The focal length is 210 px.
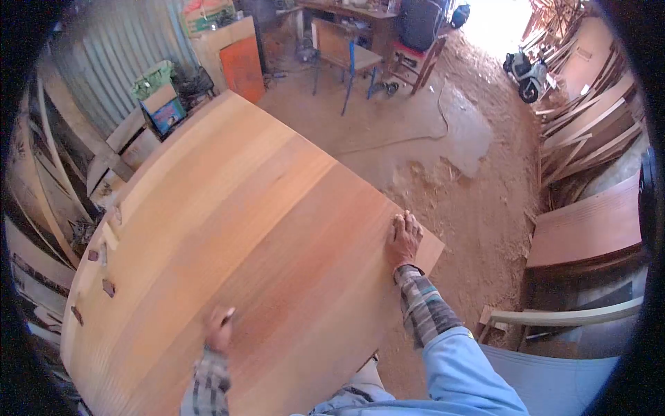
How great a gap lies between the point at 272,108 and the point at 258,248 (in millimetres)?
1603

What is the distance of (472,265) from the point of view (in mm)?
1366

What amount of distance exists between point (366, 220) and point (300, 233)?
193mm

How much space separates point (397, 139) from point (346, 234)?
1424 mm

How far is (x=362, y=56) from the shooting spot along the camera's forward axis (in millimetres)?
1758

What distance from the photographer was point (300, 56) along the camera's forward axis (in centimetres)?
188.8

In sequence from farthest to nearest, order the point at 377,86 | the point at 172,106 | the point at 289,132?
the point at 377,86
the point at 172,106
the point at 289,132

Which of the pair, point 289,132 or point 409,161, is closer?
point 289,132

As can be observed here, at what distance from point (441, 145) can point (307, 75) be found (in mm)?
1452

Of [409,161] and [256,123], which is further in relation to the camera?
[409,161]

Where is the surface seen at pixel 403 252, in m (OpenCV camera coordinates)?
(0.196, 0.133, 0.536)

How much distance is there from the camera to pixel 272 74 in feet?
5.69

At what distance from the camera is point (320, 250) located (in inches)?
22.30

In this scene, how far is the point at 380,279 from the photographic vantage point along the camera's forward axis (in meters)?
0.54

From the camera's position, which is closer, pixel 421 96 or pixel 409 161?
pixel 409 161

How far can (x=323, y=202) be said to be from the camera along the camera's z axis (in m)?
0.62

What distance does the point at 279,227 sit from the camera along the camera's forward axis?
1.917ft

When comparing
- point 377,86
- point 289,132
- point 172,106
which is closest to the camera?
point 289,132

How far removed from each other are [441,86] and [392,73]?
751 millimetres

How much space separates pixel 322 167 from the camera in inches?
25.98

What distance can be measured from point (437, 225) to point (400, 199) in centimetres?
34.9

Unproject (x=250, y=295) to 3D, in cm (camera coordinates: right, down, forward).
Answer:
(-21.1, 24.5, 49.3)

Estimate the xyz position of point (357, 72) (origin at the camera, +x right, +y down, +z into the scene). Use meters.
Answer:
(0.272, -1.286, 1.817)
